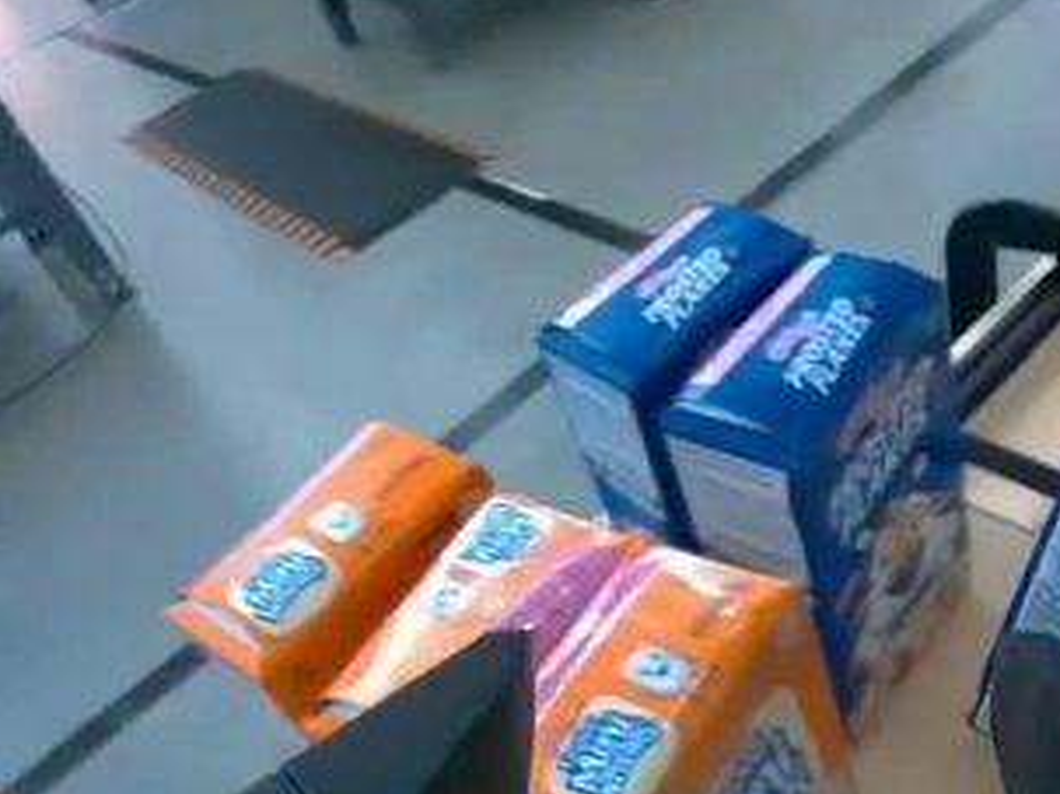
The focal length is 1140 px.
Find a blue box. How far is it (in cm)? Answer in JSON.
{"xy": [624, 344], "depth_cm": 29.7}
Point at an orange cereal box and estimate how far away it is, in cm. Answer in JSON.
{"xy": [516, 578], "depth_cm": 24.4}
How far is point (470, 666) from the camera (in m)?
0.096
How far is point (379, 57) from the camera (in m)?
3.658
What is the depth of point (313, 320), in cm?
261.4
